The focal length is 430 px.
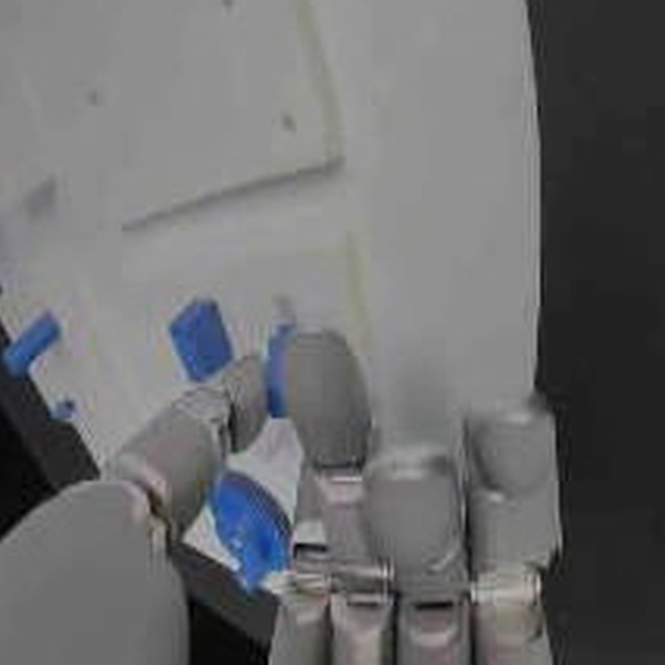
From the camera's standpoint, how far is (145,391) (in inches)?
9.11

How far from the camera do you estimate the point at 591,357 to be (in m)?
0.11

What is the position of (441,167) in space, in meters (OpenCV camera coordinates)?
(0.028, -0.034, 0.107)

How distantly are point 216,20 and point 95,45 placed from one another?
5.9cm

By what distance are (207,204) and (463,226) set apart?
86mm

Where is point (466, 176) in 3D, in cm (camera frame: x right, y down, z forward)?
(3.4, -3.2, 10.5)

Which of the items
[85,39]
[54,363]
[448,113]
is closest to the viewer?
[448,113]

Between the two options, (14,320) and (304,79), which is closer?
(304,79)

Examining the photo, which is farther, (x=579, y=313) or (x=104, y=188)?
(x=104, y=188)

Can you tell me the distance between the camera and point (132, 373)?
229 millimetres

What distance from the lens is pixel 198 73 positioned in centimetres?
11.6

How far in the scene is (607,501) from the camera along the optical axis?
12.2 centimetres

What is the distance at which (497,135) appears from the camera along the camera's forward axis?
9.7cm

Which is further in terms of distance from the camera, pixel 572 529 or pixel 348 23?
pixel 572 529

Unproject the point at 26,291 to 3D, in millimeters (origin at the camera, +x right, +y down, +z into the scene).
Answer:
(-204, -34, 242)

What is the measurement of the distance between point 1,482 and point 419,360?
1221 mm

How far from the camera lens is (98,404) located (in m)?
0.26

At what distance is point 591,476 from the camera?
0.12 metres

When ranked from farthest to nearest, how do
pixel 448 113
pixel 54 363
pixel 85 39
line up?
pixel 54 363 > pixel 85 39 > pixel 448 113

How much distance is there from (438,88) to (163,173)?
0.09 metres

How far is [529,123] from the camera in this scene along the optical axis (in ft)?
0.30

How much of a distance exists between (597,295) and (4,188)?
236 mm

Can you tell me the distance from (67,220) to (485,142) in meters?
0.19
